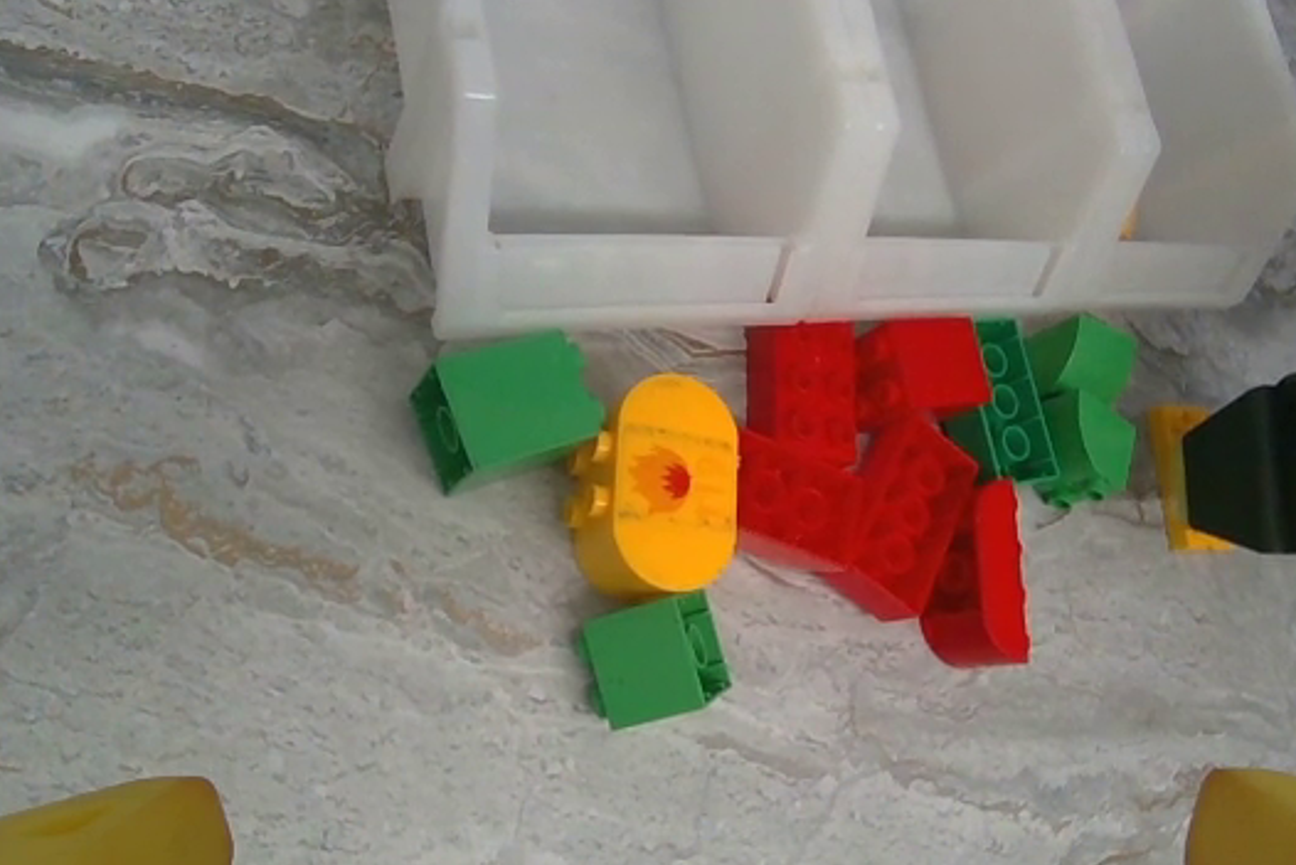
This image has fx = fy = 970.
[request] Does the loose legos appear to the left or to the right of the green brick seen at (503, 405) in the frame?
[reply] Right.
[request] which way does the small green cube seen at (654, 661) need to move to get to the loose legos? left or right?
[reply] Right.
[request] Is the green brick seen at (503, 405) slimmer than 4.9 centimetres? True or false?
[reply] True.
